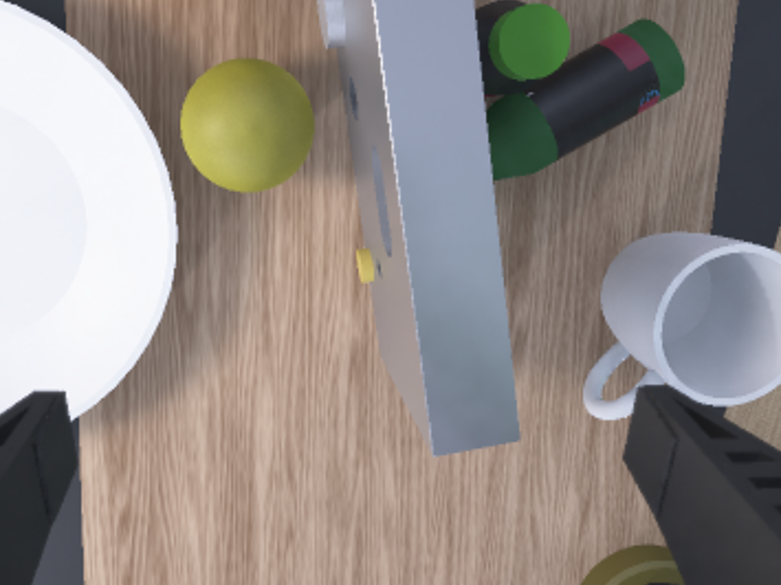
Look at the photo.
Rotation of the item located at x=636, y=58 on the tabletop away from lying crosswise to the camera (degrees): 28
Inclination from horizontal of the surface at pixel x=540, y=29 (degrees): 0
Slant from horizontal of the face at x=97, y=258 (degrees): 28
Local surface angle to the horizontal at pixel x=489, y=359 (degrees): 0
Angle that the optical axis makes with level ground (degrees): 72
